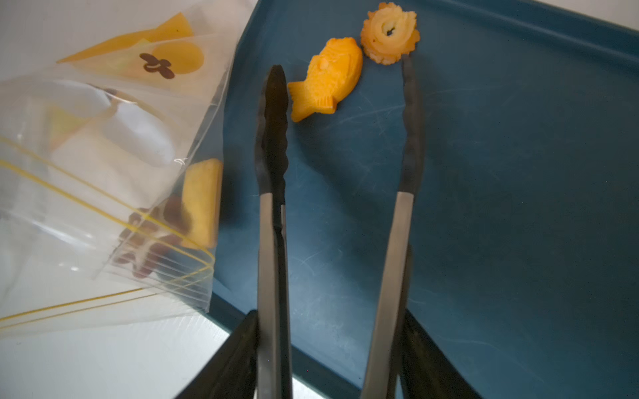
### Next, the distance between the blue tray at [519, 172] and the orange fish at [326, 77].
Roughly 5.4 inches

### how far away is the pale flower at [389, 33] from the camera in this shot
Roughly 6.2 inches

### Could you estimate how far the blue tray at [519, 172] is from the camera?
Roughly 5.6 inches

